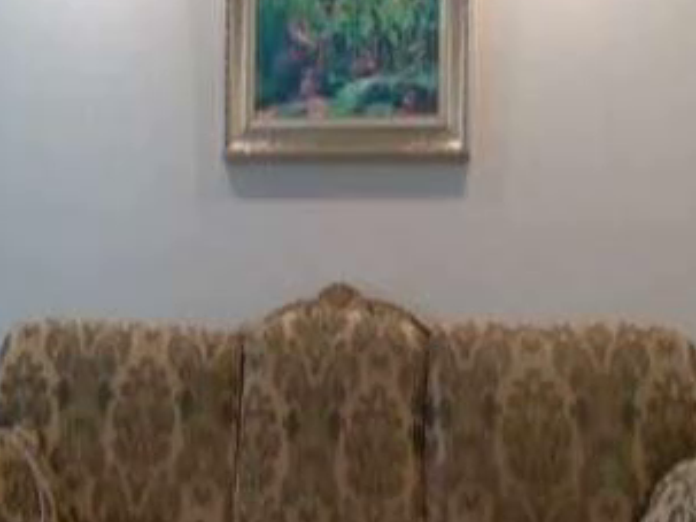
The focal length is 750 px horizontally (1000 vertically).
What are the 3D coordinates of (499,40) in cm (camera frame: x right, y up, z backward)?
(47.8, 51.8, -238.3)

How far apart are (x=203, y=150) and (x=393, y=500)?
1.062 meters

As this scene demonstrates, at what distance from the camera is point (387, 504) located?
1982 millimetres

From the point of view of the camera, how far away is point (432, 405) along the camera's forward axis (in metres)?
2.048

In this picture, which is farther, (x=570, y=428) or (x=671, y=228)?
(x=671, y=228)

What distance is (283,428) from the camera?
2.062 metres

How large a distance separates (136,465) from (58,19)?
118.6cm

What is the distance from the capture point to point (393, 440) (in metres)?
2.028

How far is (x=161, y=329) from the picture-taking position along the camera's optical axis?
217.8 cm

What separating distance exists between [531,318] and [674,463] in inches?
21.70

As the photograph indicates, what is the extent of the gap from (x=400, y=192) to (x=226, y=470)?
84.8cm

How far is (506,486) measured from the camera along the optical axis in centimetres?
193.8

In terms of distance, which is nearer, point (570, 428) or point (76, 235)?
point (570, 428)

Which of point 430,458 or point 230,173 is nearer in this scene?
point 430,458

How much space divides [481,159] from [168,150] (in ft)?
3.301

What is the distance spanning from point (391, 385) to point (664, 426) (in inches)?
28.76

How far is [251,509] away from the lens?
2012 millimetres

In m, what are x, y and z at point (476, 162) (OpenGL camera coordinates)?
(0.405, 0.231, -2.367)

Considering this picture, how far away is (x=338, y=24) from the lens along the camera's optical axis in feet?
7.985

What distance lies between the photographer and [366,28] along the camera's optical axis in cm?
242.4

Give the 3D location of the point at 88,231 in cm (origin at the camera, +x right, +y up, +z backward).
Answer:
(-84.8, 7.1, -247.3)
